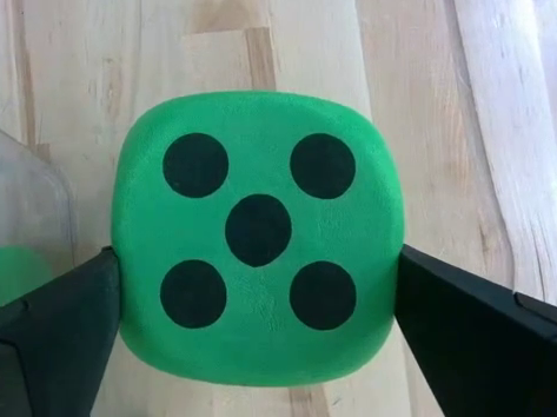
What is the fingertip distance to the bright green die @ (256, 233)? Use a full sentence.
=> The Euclidean distance from the gripper fingertips to the bright green die @ (256, 233) is 1.7cm.
